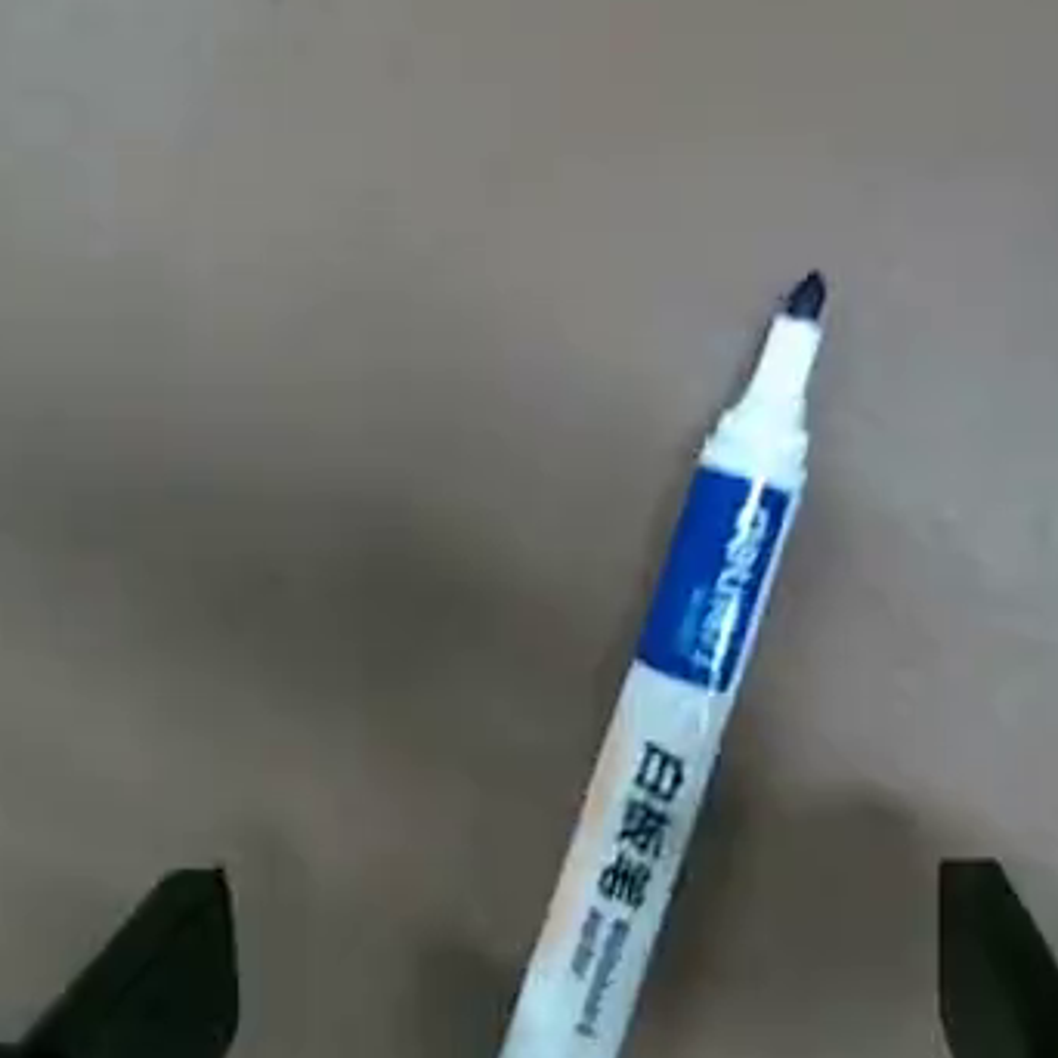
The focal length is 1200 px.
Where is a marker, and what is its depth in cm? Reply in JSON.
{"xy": [663, 744], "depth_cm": 15.7}
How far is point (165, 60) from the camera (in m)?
0.182
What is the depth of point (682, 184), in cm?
17.5
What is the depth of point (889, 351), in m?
0.171
